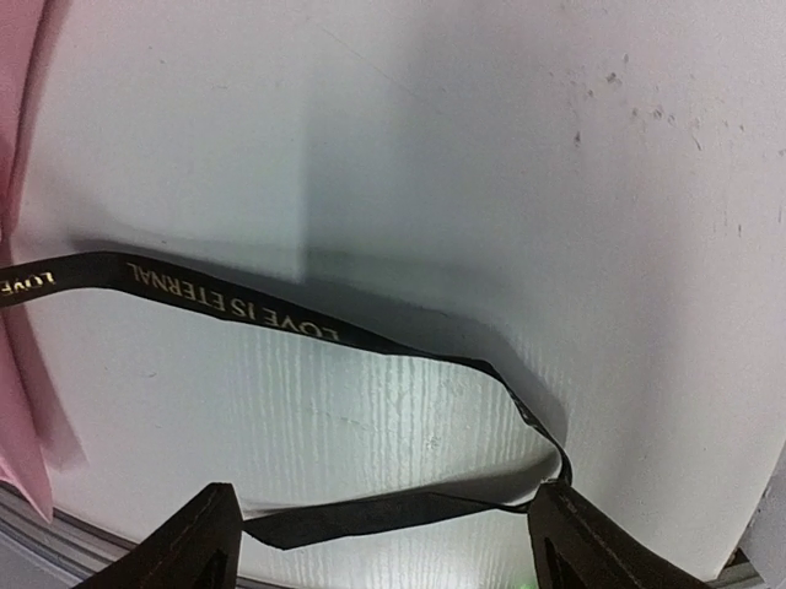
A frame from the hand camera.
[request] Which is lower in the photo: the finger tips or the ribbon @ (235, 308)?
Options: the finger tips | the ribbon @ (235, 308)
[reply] the finger tips
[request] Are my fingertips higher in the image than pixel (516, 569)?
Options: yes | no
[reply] yes
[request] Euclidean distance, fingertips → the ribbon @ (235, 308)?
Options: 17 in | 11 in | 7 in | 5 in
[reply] 5 in
